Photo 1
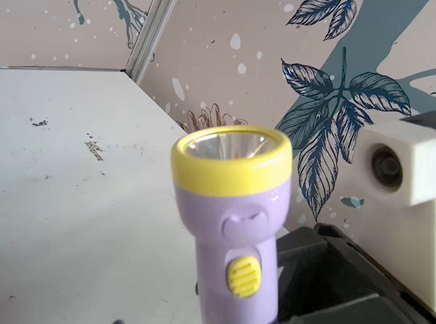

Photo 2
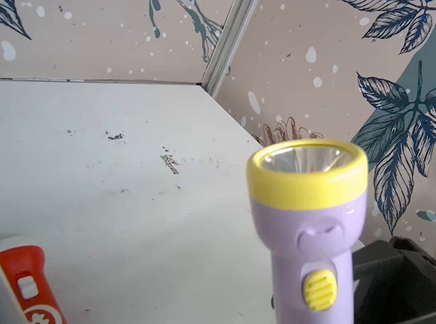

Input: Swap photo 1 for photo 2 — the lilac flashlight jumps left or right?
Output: right
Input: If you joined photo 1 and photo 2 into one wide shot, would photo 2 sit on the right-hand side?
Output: no
